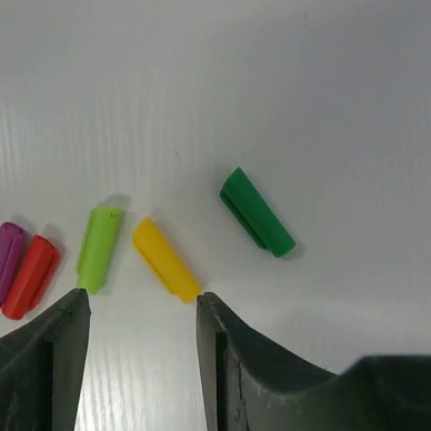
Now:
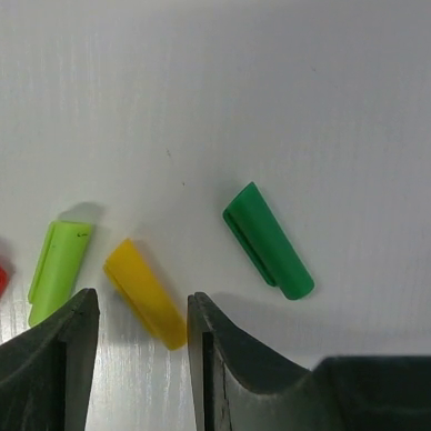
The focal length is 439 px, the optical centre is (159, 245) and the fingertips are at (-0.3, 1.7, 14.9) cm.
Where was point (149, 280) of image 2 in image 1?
[166, 250]
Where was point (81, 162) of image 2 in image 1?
[112, 165]
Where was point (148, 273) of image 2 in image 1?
[165, 245]
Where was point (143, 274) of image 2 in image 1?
[162, 246]
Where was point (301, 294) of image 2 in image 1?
[286, 253]
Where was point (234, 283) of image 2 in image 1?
[233, 248]
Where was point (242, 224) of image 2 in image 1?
[235, 201]
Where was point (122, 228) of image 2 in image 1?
[144, 211]
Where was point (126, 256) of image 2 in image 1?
[147, 232]
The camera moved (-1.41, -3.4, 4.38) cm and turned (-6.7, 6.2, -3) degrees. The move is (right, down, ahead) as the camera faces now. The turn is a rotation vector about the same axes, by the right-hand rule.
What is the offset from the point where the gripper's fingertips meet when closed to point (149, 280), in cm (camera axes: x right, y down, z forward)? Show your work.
Match in image 1: (166, 250)
Lens distortion: small
Corrected for the turn = (166, 250) rotated by (6.7, -6.2, 3) degrees = (119, 197)
Parallax in y = 197 - 280 = -83 px
Pixels from centre = 197 - 245 = -48 px
Depth = (focal length × move down - pixels from centre × move ahead) / parallax = (439 × (-3.4) - (-48) × 4.38) / (-83) = (-1492.6 - (-210.24)) / (-83) = -1282.36 / (-83) = 15.5 cm
Right of the camera = (x - centre x) × depth / focal length = (149 - 159) × 15.5 / 439 = -0.4 cm
Down from the camera = (y - centre y) × depth / focal length = (280 - 245) × 15.5 / 439 = 1.2 cm
From the fingertips = (right, down, depth) - fingertips = (-0.4, 1.2, 15.5) - (-0.3, 1.7, 14.9) = (-0.1, -0.5, 0.6) cm
Would closing now pinch that exact spot? maybe
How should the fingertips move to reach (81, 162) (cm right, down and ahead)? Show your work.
Match in image 1: (112, 165)
Lens distortion: small
Corrected for the turn = (112, 165) rotated by (6.7, -6.2, 3) degrees = (67, 105)
Parallax in y = 105 - 162 = -57 px
Pixels from centre = 105 - 245 = -140 px
Depth = (focal length × move down - pixels from centre × move ahead) / parallax = (439 × (-3.4) - (-140) × 4.38) / (-57) = (-1492.6 - (-613.2)) / (-57) = -879.4 / (-57) = 15.4 cm
Right of the camera = (x - centre x) × depth / focal length = (81 - 159) × 15.4 / 439 = -2.7 cm
Down from the camera = (y - centre y) × depth / focal length = (162 - 245) × 15.4 / 439 = -2.9 cm
From the fingertips = (right, down, depth) - fingertips = (-2.7, -2.9, 15.4) - (-0.3, 1.7, 14.9) = (-2.4, -4.6, 0.5) cm
Would closing now pinch that exact spot? no
